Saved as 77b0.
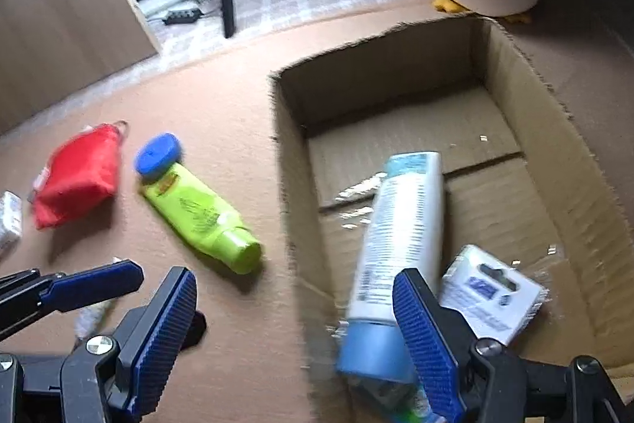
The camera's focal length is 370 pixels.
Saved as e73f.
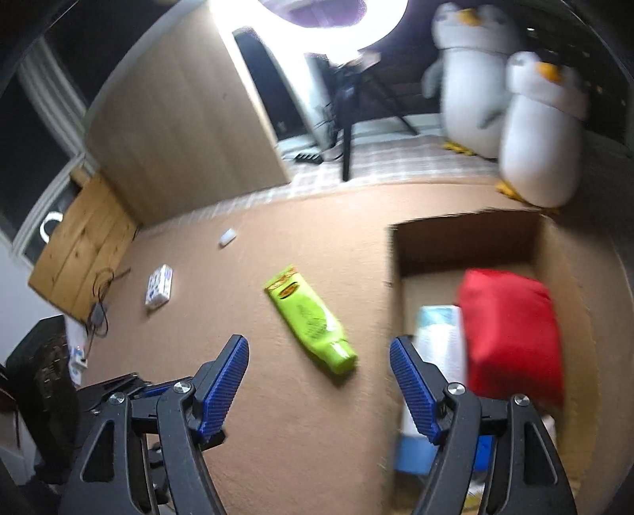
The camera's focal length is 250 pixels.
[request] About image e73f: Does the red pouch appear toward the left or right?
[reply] Right
